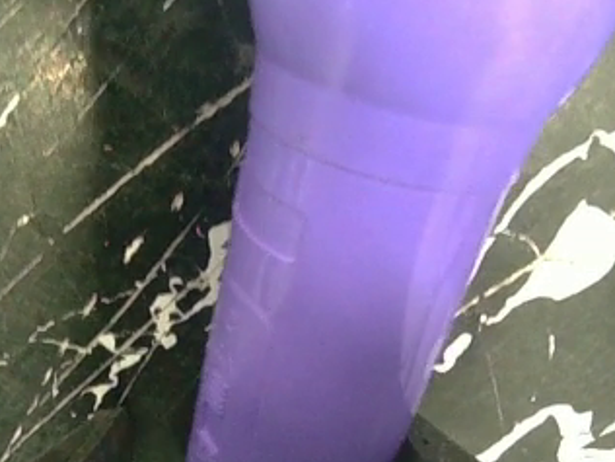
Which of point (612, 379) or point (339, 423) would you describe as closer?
point (339, 423)

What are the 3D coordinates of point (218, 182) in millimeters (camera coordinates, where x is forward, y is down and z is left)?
(129, -8, 15)

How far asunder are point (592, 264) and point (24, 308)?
10.2cm

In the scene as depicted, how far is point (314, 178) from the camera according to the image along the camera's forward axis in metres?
0.090

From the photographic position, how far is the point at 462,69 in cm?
8.0

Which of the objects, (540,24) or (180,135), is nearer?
(540,24)

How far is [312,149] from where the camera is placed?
0.291 feet

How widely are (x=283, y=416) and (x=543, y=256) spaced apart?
0.195 feet

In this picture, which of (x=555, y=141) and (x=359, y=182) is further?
(x=555, y=141)

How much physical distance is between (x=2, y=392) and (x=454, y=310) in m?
0.089

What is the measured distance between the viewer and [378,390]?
0.340 ft

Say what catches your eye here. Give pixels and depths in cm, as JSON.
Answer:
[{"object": "microphone", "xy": [419, 141], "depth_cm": 8.5}]

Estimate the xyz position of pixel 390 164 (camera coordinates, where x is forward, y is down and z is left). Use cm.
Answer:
(8.7, -0.7, -0.9)

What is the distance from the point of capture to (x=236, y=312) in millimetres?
104

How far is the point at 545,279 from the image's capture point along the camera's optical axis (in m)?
0.139

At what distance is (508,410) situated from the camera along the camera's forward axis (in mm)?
149

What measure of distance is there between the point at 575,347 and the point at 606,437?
0.077 ft

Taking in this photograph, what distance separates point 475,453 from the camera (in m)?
0.153
